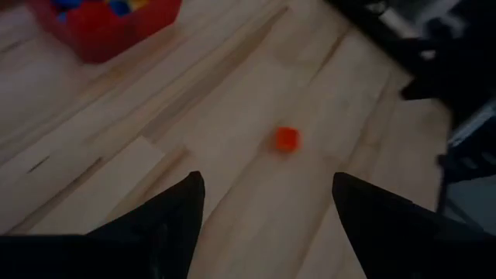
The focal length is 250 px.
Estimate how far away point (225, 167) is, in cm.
34.9
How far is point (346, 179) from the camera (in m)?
0.098
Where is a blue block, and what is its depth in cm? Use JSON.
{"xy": [125, 11], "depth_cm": 32.9}
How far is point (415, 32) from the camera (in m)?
0.699
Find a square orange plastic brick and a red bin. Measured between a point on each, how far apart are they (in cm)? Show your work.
Square orange plastic brick: at (288, 134), depth ≈ 39.2 cm
Red bin: at (98, 43), depth ≈ 30.5 cm
Gap in the image plane ≈ 26.9 cm
Depth gap = 39.2 - 30.5 = 8.7 cm
Distance = √(gap in the image plane² + depth gap²) = √(26.9² + 8.7²) = 28.3 cm
